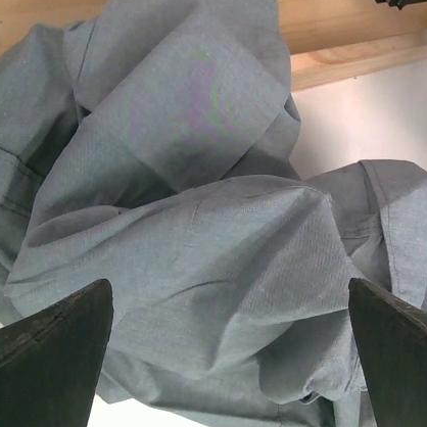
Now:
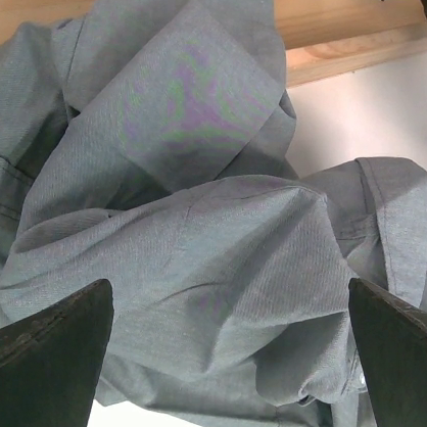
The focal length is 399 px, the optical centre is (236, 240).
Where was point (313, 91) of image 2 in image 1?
[317, 95]
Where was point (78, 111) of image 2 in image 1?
[89, 111]
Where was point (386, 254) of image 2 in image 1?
[390, 254]
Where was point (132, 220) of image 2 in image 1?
[141, 216]
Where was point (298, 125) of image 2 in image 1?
[303, 127]
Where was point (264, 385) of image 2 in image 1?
[267, 383]
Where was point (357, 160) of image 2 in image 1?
[360, 163]
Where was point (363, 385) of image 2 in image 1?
[364, 384]
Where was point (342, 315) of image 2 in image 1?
[346, 312]
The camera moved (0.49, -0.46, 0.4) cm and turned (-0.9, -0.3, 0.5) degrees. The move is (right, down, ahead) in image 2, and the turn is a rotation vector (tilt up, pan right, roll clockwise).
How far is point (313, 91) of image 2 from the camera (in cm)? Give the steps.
Same point in image 1: (317, 95)
Lens distortion: small
Corrected for the turn = (317, 95) rotated by (0.9, 0.3, -0.5) degrees = (318, 87)
Shift in x = 318 - 313 = 5 px, too small to triangulate
Depth by eye ≈ 39.6 cm
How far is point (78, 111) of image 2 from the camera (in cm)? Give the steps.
Same point in image 1: (89, 111)
Lens distortion: small
Corrected for the turn = (89, 111) rotated by (0.9, 0.3, -0.5) degrees = (89, 106)
Shift in x = 89 - 78 = 11 px
Pixels from centre = 89 - 236 = -147 px
Depth = (focal length × move right - pixels from centre × move ahead) / shift = (399 × 0.49 - (-147) × 0.4) / 11 = (195.51 - (-58.8)) / 11 = 254.31 / 11 = 23.1 cm
